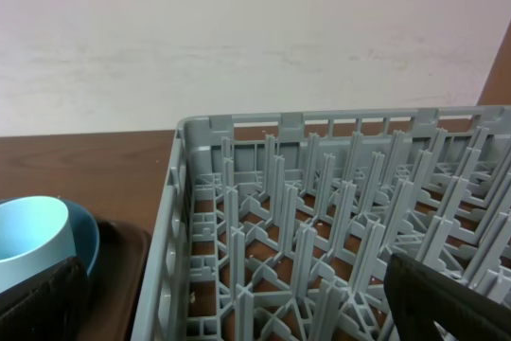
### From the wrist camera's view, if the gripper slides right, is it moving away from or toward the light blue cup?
Away from

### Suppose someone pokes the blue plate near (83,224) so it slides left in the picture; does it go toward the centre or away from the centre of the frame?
Away from the centre

